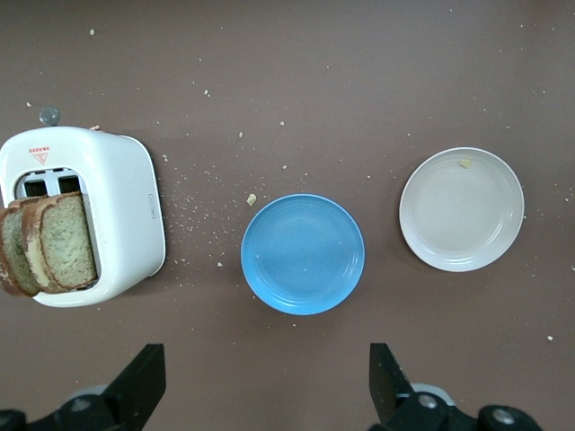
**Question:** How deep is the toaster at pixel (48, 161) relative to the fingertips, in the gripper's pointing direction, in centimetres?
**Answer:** Looks like 25.2 centimetres.

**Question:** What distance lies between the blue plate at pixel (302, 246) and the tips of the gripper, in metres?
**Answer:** roughly 0.408 metres

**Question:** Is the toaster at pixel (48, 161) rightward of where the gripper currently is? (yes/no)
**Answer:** No

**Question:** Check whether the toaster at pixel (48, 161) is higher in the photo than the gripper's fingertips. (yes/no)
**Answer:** Yes.

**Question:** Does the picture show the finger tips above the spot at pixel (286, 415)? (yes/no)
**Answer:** Yes.

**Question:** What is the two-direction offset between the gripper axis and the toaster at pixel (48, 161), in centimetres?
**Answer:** Move the gripper 27.5 centimetres to the left and 10.9 centimetres up.

